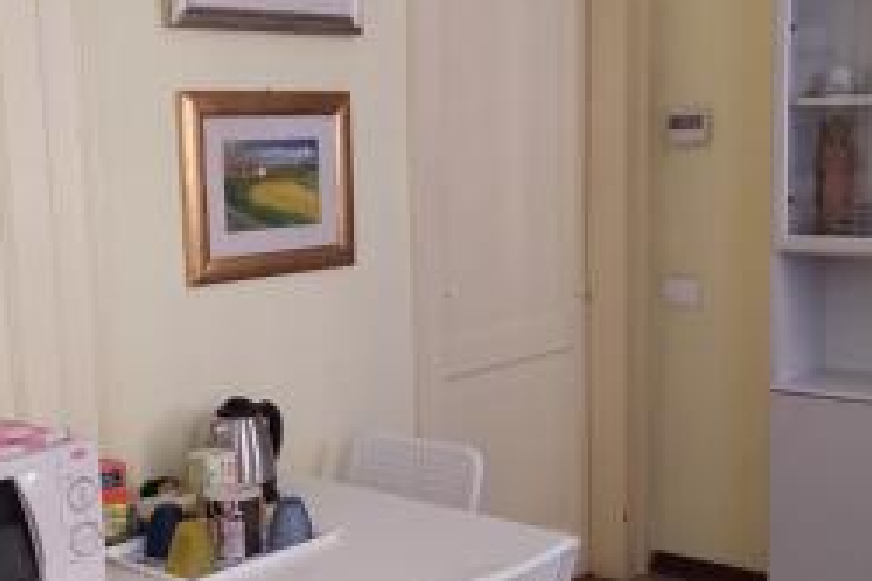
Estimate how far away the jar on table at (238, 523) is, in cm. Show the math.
Opposite edges: (233, 482), (233, 563)
Physical span ≈ 14.7 cm
Span in pixels = 563 − 482 = 81 px
Focal length ≈ 1300 px
Depth = focal length × physical span / span in pixels = 1300 × 14.7 / 81 = 235.9 cm
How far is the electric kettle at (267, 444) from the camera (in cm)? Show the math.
Opposite edges: (220, 402), (278, 494)
Physical span ≈ 21.9 cm
Span in pixels = √((278 − 220)² + (494 − 402)²) = 109 px
Depth = focal length × physical span / span in pixels = 1300 × 21.9 / 109 = 261.2 cm
